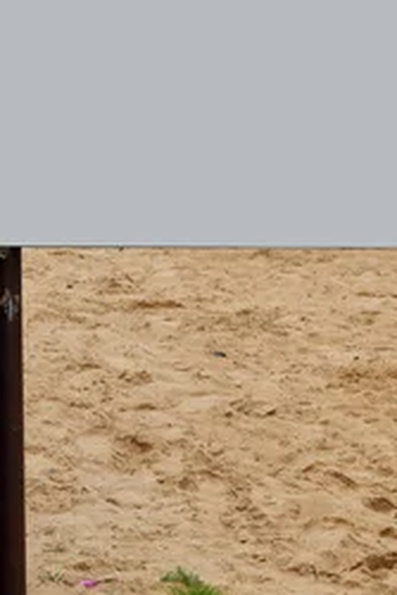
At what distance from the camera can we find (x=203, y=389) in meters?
6.90

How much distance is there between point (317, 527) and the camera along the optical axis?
5.63 m

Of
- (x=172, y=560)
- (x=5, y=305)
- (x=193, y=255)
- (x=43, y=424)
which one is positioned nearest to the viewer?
(x=5, y=305)

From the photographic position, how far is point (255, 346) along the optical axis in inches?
295

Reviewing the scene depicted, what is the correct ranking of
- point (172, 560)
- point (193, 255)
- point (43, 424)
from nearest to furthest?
point (172, 560)
point (43, 424)
point (193, 255)

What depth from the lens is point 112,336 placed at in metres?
7.48

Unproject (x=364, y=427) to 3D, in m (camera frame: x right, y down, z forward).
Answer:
(0.55, 0.43, 6.61)

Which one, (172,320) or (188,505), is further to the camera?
(172,320)

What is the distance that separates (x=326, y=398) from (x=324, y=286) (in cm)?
160

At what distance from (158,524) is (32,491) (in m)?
0.44

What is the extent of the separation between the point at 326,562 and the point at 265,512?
39cm

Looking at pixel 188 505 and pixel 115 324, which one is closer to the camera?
pixel 188 505

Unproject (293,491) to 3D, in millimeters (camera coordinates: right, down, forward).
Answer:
(284, 577, 5922)

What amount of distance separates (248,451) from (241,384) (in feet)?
2.40

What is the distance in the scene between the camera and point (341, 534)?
18.3 ft

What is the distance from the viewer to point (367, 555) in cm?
544

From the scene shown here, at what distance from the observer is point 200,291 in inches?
326

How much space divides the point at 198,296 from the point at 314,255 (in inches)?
41.1

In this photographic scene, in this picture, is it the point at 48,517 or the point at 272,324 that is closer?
the point at 48,517

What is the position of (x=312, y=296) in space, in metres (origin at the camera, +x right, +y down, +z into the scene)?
(0.48, -0.01, 8.29)

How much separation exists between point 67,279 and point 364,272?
4.40 ft

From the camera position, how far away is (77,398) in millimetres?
6702

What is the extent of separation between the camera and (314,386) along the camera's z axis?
7.02 m
